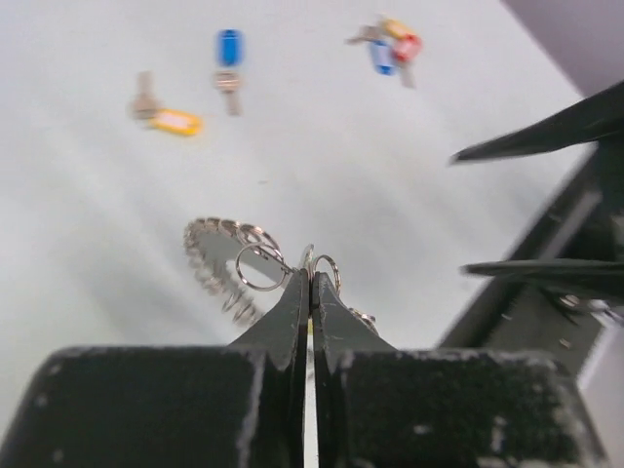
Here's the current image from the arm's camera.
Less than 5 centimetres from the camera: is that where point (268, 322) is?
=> no
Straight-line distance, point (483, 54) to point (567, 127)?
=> 43.5 centimetres
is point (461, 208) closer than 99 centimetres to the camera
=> yes
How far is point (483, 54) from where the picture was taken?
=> 55.9 centimetres
